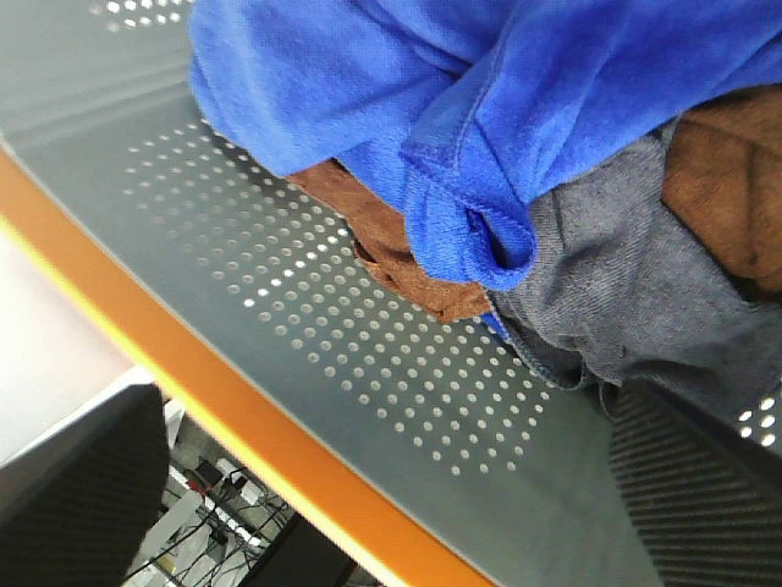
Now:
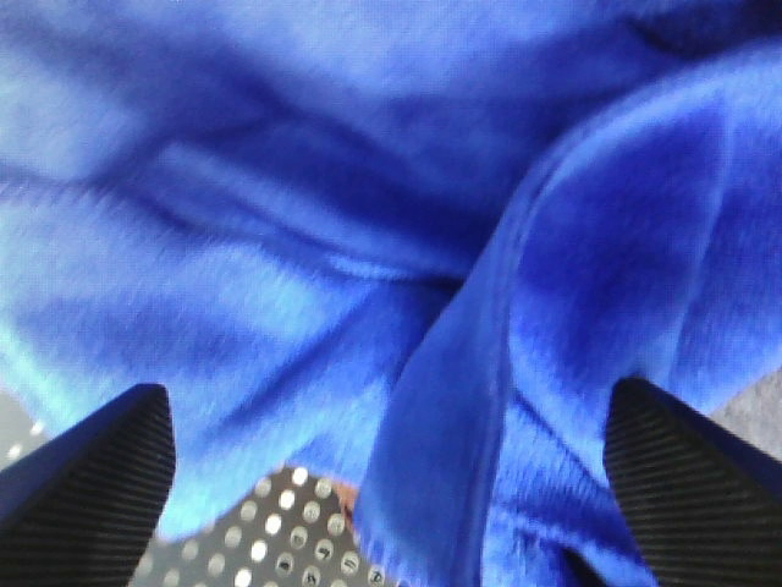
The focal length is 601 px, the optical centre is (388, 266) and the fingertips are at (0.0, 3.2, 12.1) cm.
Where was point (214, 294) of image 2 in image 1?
[348, 42]
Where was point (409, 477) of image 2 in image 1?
[430, 123]
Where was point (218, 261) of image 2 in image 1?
[354, 25]
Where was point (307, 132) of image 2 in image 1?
out of view
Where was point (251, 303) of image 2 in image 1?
[366, 54]
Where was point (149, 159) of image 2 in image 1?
out of view
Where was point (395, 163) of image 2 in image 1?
out of view
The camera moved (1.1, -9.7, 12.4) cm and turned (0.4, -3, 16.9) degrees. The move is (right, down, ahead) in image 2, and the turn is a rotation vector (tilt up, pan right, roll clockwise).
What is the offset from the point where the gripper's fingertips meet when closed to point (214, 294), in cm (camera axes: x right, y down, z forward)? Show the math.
In image 1: (348, 42)
Lens distortion: small
Corrected for the turn = (348, 42) rotated by (-0.4, 3, -16.9) degrees = (317, 64)
Shift in y = 64 - 294 = -230 px
Pixels from centre = 64 - 266 = -202 px
Depth = (focal length × move down - pixels from centre × move ahead) / shift = (601 × (-9.7) - (-202) × 12.4) / (-230) = (-5829.7 - (-2504.8)) / (-230) = -3324.9 / (-230) = 14.5 cm
Right of the camera = (x - centre x) × depth / focal length = (214 - 388) × 14.5 / 601 = -4.2 cm
Down from the camera = (y - centre y) × depth / focal length = (294 - 266) × 14.5 / 601 = 0.7 cm
From the fingertips = (right, down, depth) - fingertips = (-4.2, 0.7, 14.5) - (0.0, 3.2, 12.1) = (-4.2, -2.5, 2.4) cm
Between the fingers? no
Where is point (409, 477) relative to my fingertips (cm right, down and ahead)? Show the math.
In image 1: (430, 123)
Lens distortion: small
Corrected for the turn = (430, 123) rotated by (-0.4, 3, -16.9) degrees = (418, 116)
Shift in y = 116 - 477 = -361 px
Pixels from centre = 116 - 266 = -150 px
Depth = (focal length × move down - pixels from centre × move ahead) / shift = (601 × (-9.7) - (-150) × 12.4) / (-361) = (-5829.7 - (-1860)) / (-361) = -3969.7 / (-361) = 11.0 cm
Right of the camera = (x - centre x) × depth / focal length = (409 - 388) × 11.0 / 601 = 0.4 cm
Down from the camera = (y - centre y) × depth / focal length = (477 - 266) × 11.0 / 601 = 3.9 cm
From the fingertips = (right, down, depth) - fingertips = (0.4, 3.9, 11.0) - (0.0, 3.2, 12.1) = (0.4, 0.7, -1.1) cm
Between the fingers? yes
